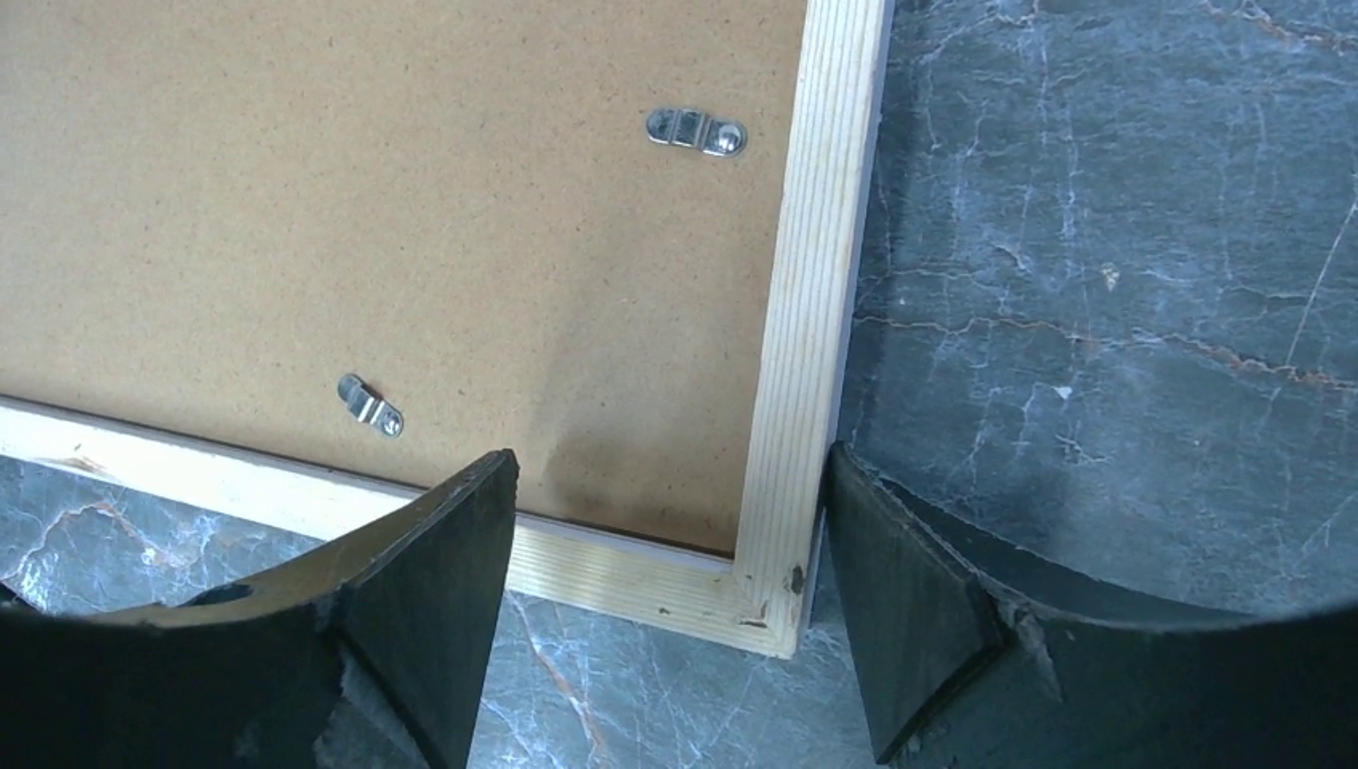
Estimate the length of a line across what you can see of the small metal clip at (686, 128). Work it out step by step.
Real span ≈ 2.4 cm
Endpoints: (648, 120), (745, 141)
Span in the image = sqrt((745 - 648)^2 + (141 - 120)^2) = 99 px
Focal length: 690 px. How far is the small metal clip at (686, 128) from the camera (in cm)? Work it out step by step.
Depth = focal length * real span / span in the image = 690 * 2.4 / 99 = 16.7 cm
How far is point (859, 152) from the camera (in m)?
0.14
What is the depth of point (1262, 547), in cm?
12.9
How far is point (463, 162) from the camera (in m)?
0.18
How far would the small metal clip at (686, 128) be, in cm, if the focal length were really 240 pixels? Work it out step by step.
Depth = focal length * real span / span in the image = 240 * 2.4 / 99 = 5.8 cm
